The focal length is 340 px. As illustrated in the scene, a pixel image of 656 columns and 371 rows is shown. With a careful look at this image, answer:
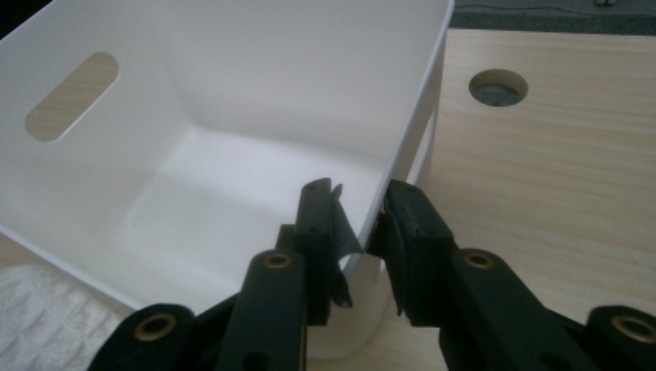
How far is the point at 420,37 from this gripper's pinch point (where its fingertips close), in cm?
14.1

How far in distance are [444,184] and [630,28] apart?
1.354m

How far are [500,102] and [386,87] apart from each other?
13.4cm

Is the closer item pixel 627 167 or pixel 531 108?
pixel 627 167

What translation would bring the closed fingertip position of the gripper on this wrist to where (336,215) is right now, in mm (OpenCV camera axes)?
(-6, 2, -23)

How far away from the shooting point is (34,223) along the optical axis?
0.220 metres

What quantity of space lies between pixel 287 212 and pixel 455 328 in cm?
20.8

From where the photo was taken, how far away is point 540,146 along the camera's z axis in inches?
10.39

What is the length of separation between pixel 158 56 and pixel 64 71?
2.74 inches

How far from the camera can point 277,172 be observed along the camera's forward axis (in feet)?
0.948

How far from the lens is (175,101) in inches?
11.83

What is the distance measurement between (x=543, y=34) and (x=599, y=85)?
0.258ft

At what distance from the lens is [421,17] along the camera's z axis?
0.197 metres

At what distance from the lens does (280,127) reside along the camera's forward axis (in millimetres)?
299

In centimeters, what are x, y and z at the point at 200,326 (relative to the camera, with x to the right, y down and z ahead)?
(-2.3, 2.6, 6.1)

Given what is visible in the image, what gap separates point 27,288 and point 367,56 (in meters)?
0.331

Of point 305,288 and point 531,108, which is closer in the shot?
point 305,288

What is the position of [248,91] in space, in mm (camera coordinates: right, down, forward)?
(-69, -81, 292)

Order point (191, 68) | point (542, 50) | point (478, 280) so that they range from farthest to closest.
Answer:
point (542, 50) > point (191, 68) > point (478, 280)

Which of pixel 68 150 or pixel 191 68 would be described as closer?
pixel 68 150

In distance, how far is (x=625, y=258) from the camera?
21.1 centimetres

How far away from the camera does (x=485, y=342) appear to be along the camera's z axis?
2.12 inches

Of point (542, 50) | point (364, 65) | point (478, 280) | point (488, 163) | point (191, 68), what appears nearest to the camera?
point (478, 280)

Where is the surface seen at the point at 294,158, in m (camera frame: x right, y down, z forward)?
(-0.028, -0.023, 0.294)

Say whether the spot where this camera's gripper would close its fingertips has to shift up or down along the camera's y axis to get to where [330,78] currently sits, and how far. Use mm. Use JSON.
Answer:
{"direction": "up", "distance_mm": 87}

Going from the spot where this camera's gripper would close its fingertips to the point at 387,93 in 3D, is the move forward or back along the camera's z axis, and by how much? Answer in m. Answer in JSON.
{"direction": "forward", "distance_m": 0.131}

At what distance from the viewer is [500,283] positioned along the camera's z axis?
62mm
